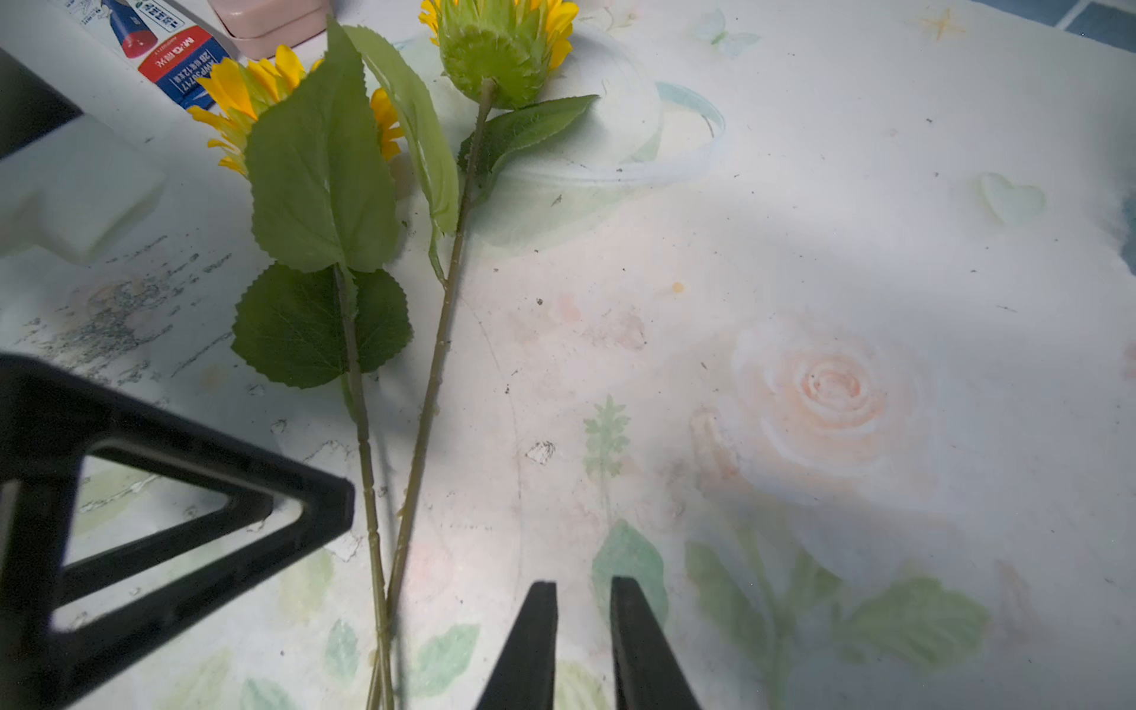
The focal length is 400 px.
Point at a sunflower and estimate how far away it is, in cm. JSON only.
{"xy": [503, 40], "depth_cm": 20.7}
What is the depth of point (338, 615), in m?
0.165
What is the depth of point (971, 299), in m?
0.204
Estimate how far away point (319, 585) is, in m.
0.168
